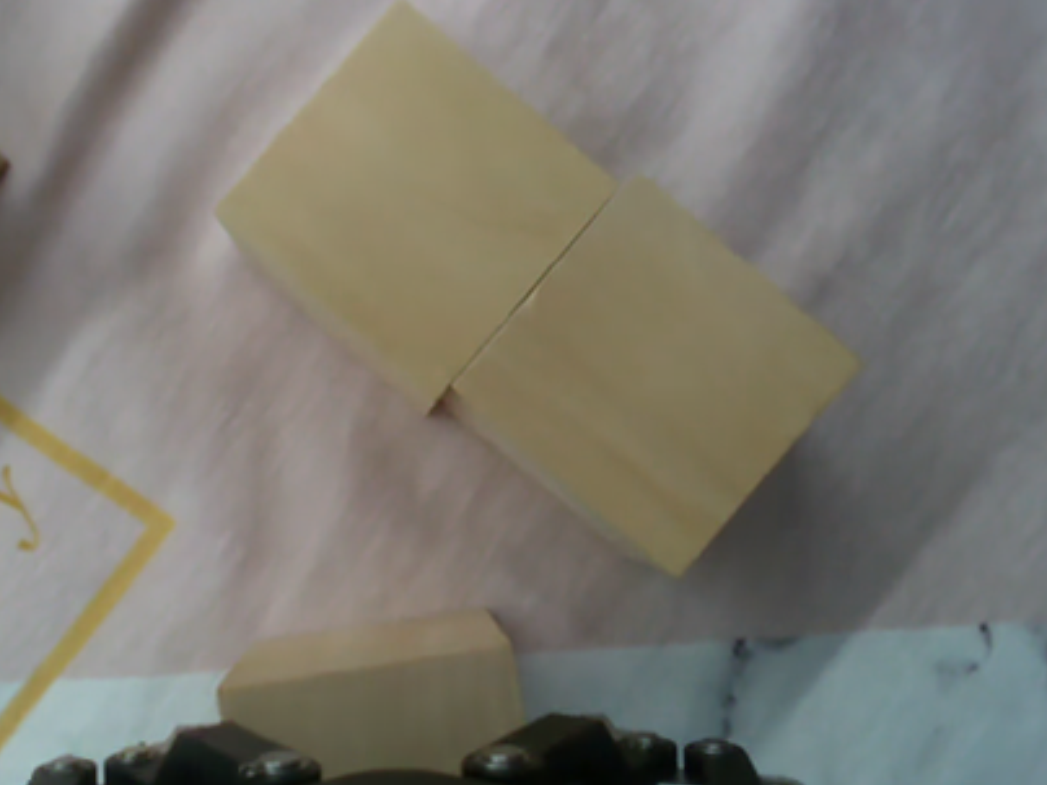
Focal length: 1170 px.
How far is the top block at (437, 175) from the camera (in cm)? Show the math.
Actual size ≈ 6.1 cm
Opposite edges: (314, 318), (509, 93)
Size in pixels = √((509 - 314)² + (318 - 93)²) = 298 px
Distance = focal length × actual size / size in pixels = 1170 × 6.1 / 298 = 23.9 cm
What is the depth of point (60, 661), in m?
0.287
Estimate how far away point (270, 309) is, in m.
0.293
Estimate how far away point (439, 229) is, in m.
0.238
